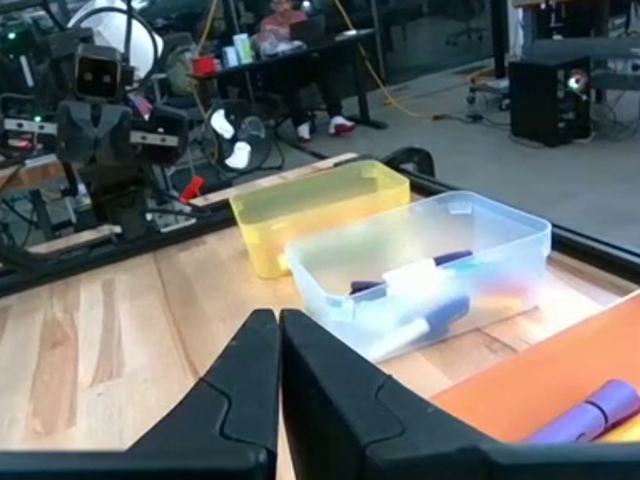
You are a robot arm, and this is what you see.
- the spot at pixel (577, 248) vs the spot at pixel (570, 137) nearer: The spot at pixel (577, 248)
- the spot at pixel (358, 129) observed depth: 4.6 metres
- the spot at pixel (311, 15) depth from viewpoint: 4.2 metres
